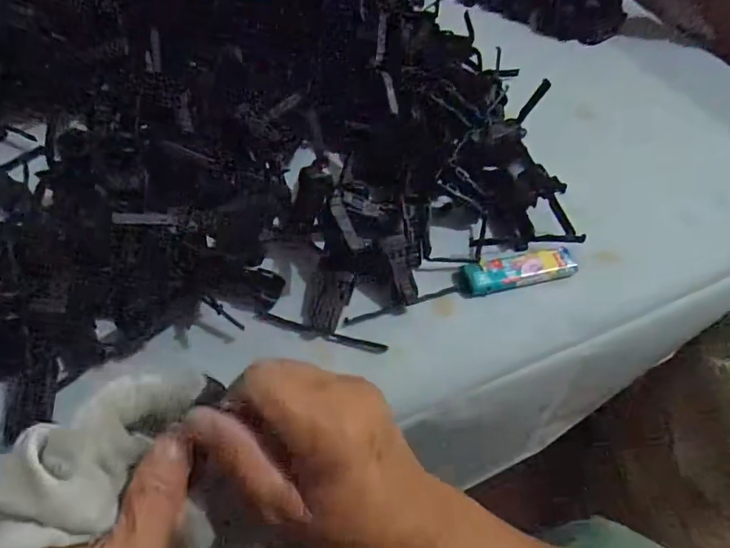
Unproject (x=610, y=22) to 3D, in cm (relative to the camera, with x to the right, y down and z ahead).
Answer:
(26.9, -27.6, 57.7)

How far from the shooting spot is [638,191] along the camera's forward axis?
47.6cm

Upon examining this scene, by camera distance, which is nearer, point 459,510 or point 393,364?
point 459,510

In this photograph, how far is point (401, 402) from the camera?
317 mm

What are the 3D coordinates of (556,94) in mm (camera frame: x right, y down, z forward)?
(201, -188, 553)

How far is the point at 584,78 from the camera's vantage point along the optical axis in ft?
1.77

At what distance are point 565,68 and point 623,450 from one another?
381mm

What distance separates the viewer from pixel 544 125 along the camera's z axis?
55.1cm

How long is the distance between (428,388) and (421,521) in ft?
0.35

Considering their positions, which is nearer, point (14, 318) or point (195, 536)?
point (195, 536)

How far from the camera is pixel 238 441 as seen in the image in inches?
8.38

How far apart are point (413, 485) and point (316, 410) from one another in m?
0.06

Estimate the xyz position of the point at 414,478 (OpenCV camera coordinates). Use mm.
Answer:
(22, 92, 238)

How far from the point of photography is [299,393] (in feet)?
0.70

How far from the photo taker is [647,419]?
1.420 feet

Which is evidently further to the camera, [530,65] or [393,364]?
[530,65]

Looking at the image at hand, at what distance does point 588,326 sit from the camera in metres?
0.36

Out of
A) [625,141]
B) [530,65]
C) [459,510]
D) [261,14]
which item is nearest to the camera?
[459,510]

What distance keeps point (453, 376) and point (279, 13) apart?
0.30 metres

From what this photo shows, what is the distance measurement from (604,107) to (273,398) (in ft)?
1.53

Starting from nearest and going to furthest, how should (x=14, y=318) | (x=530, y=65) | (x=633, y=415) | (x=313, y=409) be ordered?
1. (x=313, y=409)
2. (x=14, y=318)
3. (x=633, y=415)
4. (x=530, y=65)

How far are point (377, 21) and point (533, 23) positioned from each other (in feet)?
0.86

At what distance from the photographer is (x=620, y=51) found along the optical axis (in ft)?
1.75
